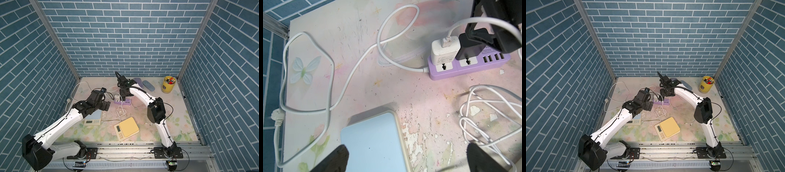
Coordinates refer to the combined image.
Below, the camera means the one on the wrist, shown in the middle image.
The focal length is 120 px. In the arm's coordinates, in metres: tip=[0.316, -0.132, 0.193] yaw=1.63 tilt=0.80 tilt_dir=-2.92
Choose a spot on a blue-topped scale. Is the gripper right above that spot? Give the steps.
Blue-topped scale: at (372, 146)
Going straight down, the gripper lands at: (421, 127)
Offset right in the picture ≈ -0.097 m
Offset up in the picture ≈ -0.030 m
Picture right, in the arm's axes = (cos(yaw), sin(yaw)) = (cos(1.63), sin(1.63)) = (-0.059, 0.998)
Picture up, in the arm's axes = (-sin(yaw), cos(yaw)) = (-0.998, -0.059)
Move = offset right × picture right + offset up × picture up = -0.097 × (-0.059, 0.998) + (-0.030) × (-0.998, -0.059) = (0.036, -0.095) m
Goal = tip + move = (0.316, -0.132) + (0.036, -0.095) = (0.352, -0.227) m
Distance to move = √(0.036² + (-0.095)²) = 0.102 m
Lined up (within 0.02 m)? 0.102 ≥ 0.02, so no
